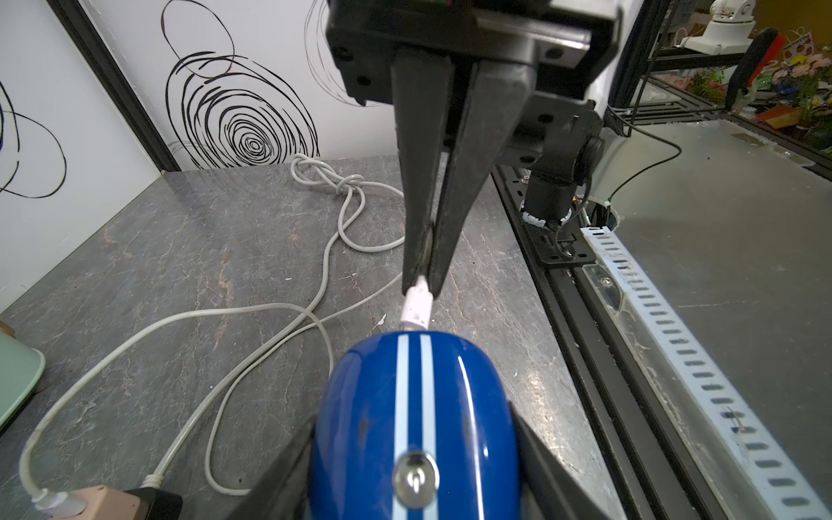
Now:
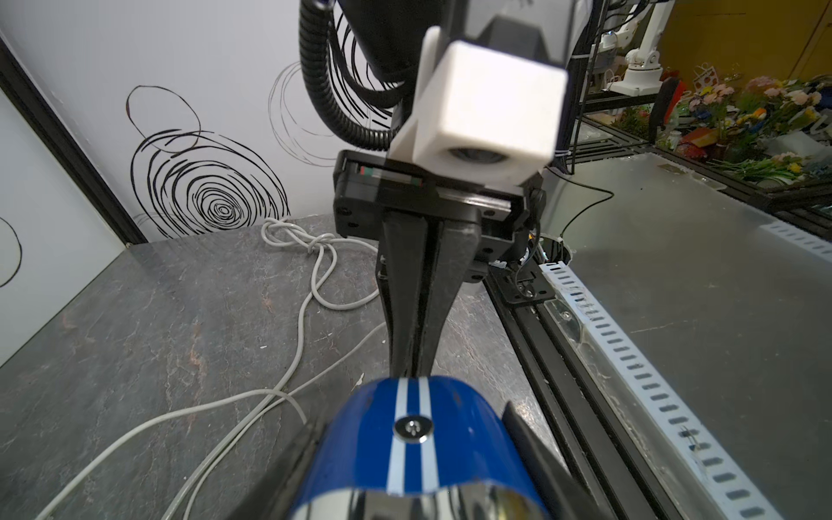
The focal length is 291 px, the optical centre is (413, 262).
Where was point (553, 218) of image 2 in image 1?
[602, 179]
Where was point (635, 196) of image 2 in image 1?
[700, 166]
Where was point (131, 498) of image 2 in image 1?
[163, 398]
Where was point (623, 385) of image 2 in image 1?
[663, 357]
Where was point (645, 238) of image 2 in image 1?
[707, 211]
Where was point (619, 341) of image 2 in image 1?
[663, 314]
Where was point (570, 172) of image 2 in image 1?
[625, 134]
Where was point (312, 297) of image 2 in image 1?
[338, 236]
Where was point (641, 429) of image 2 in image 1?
[678, 404]
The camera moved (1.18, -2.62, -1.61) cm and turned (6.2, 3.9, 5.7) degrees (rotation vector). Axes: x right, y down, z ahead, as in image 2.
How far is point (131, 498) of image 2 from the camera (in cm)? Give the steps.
In image 1: (163, 398)
Lens distortion: small, but non-square pixels can throw off triangulation
Depth: about 27.4 cm
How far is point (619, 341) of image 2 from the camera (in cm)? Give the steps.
In image 1: (663, 314)
Lens distortion: small
With the camera's turn undone = (663, 314) rotated by (-6.2, -3.9, -5.7) degrees = (640, 320)
Disparity in x = 640 - 619 = 21 px
Pixels from centre = 640 - 413 = 227 px
Depth = (focal length * move right - pixels from centre * move ahead) / disparity = (291 * 1.18 - 227 * (-1.61)) / 21 = (343.38 - (-365.47)) / 21 = 708.85 / 21 = 33.8 cm
